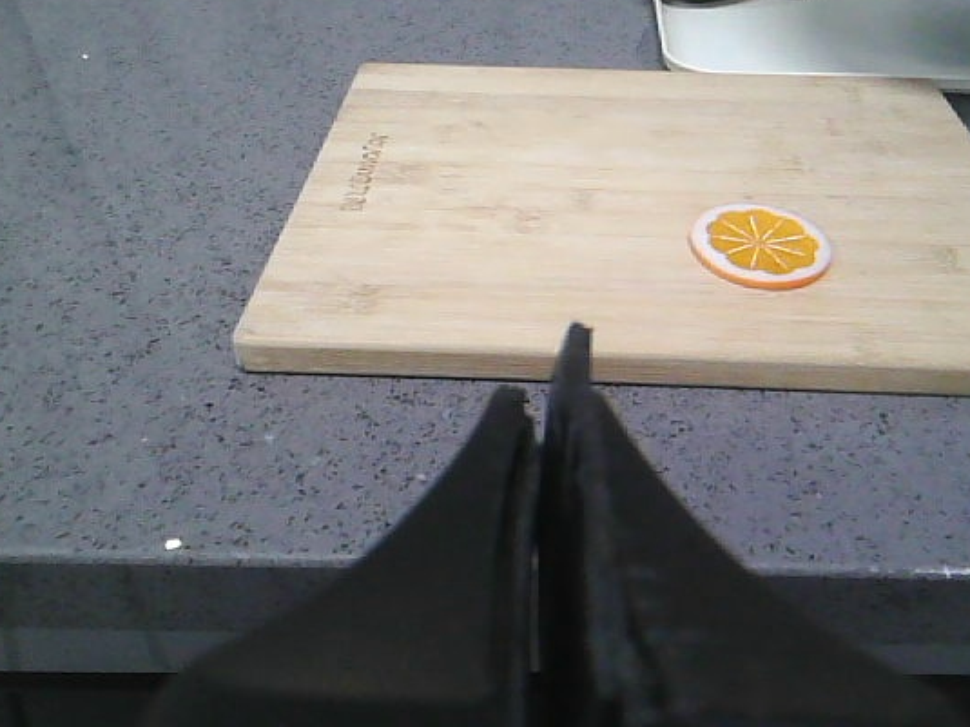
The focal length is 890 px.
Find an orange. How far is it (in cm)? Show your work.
Pixel: (755, 245)
Edge pixels: (692, 233), (828, 260)
Size in the image = √((828 − 692)² + (260 − 233)²) = 139 px
Physical size ≈ 5.7 cm
Depth = focal length × physical size ÷ size in the image = 890 × 5.7 ÷ 139 = 36.5 cm
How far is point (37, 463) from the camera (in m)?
0.30
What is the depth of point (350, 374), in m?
0.33
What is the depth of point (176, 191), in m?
0.44
